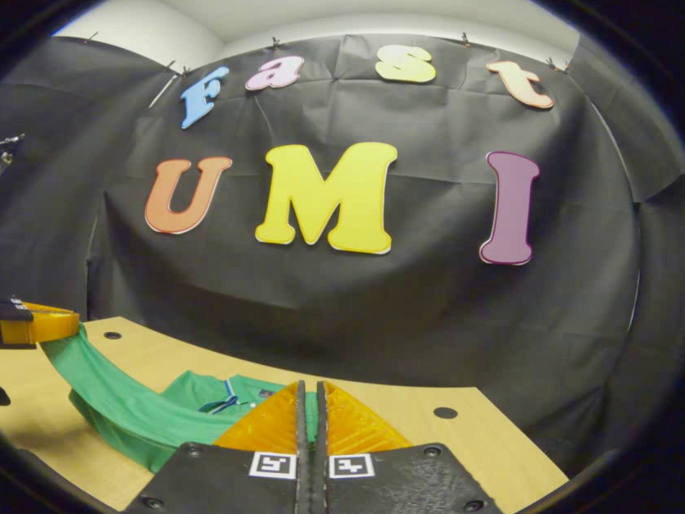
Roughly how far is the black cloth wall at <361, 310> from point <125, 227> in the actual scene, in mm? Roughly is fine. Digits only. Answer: 844
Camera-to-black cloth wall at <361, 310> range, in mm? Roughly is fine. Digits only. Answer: 599
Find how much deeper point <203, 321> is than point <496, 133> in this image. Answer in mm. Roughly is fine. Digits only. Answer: 125
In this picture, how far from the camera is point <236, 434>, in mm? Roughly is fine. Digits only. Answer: 72
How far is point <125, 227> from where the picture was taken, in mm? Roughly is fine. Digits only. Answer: 679
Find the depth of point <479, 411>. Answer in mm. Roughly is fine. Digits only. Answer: 427
